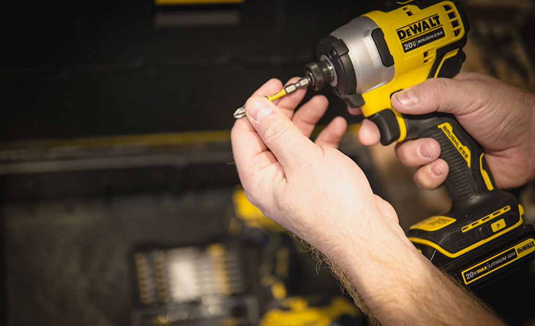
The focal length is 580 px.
the rubber grip handle depth - 0.52 m
depth at the surface at (x=91, y=95) - 0.59 m
distance from the surface at (x=157, y=117) to the rubber grip handle seen at (x=455, y=155) - 0.31 m
